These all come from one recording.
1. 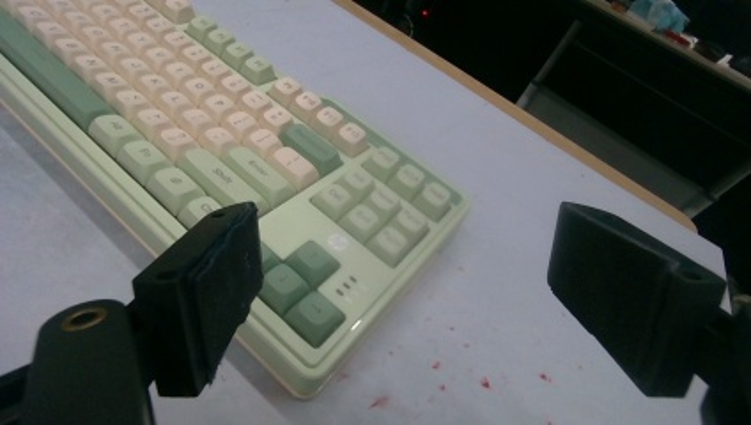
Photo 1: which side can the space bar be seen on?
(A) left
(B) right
A
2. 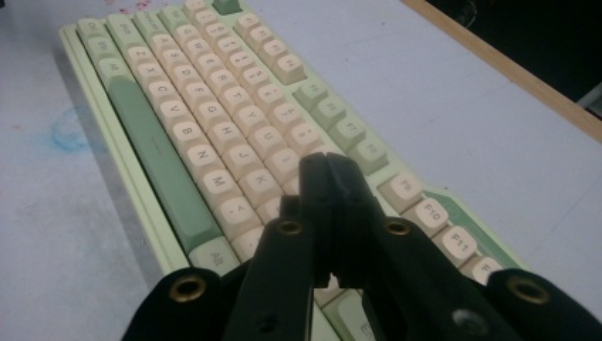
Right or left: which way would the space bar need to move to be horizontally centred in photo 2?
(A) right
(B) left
A
